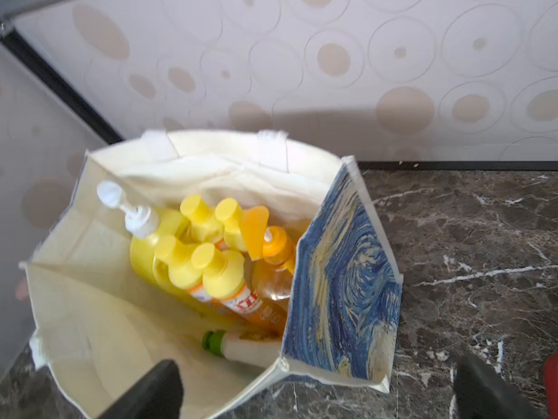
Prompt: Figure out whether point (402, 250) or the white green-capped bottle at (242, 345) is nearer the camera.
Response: the white green-capped bottle at (242, 345)

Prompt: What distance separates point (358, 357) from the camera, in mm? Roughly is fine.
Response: Around 321 millimeters.

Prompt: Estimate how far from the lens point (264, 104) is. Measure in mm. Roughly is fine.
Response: Point (264, 104) sits about 640 millimeters away.

